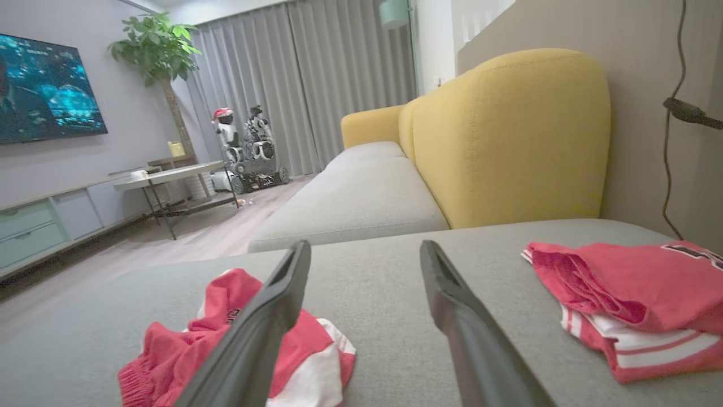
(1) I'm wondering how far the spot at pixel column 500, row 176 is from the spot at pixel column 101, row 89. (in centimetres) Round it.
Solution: 343 cm
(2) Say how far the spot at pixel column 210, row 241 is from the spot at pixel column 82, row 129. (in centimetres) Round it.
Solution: 157 cm
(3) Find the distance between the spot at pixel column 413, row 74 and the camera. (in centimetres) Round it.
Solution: 345 cm
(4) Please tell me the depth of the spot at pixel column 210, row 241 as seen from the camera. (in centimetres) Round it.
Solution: 189 cm
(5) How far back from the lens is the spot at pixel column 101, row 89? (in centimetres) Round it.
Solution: 242 cm
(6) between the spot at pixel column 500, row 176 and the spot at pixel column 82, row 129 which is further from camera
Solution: the spot at pixel column 82, row 129
